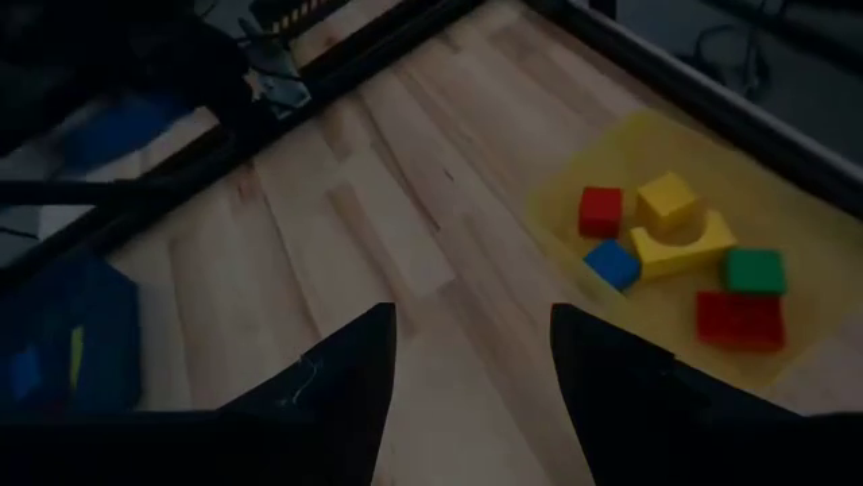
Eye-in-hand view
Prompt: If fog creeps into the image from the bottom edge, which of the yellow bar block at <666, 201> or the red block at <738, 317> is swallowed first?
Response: the red block

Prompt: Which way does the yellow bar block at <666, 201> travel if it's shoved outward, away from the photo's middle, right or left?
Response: right

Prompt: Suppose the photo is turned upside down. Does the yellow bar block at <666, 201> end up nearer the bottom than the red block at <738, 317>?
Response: yes

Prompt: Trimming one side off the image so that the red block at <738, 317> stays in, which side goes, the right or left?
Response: left

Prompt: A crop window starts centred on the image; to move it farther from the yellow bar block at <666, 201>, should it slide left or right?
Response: left

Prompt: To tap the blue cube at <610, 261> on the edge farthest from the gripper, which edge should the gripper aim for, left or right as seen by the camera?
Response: right

